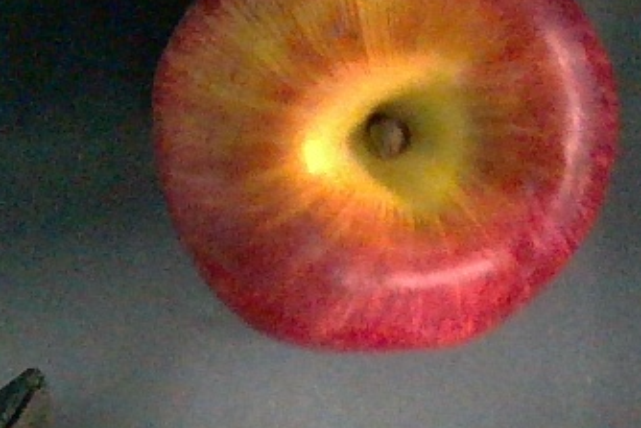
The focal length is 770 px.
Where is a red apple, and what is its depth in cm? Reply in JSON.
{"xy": [384, 96], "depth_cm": 11.1}
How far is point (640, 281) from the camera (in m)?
0.190
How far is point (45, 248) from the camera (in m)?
0.172
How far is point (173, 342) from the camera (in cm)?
17.7
